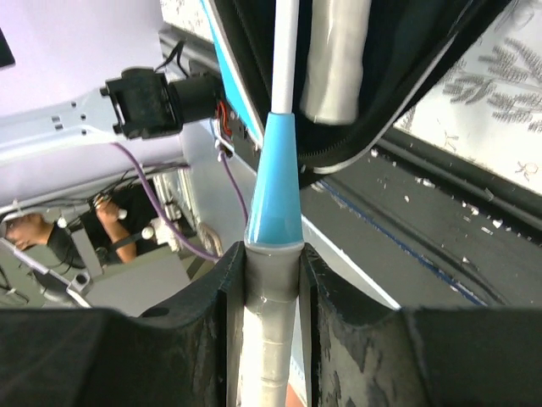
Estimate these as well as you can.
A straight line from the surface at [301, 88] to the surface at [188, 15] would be 48cm long.
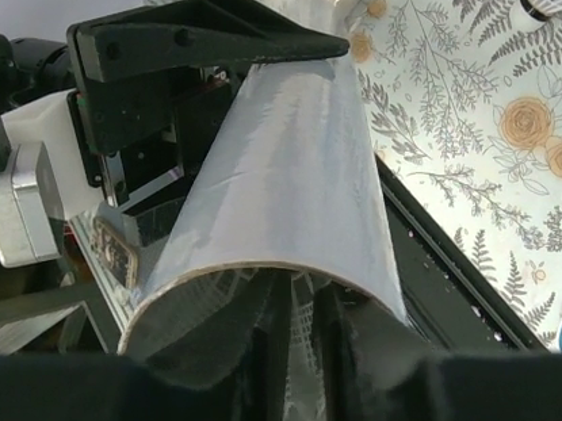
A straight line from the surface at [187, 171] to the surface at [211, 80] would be 6cm long.
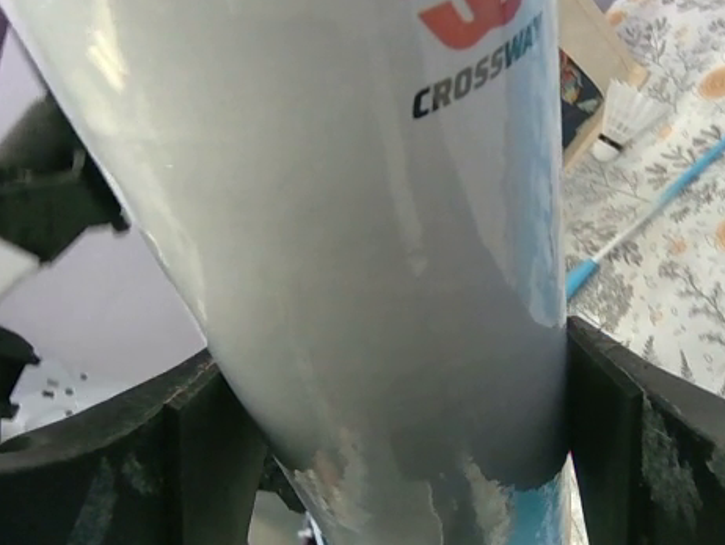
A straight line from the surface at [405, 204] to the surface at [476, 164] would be 1cm long.
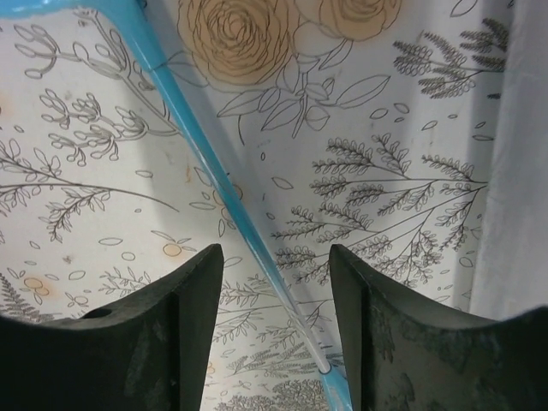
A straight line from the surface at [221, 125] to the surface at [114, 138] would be 4cm long.
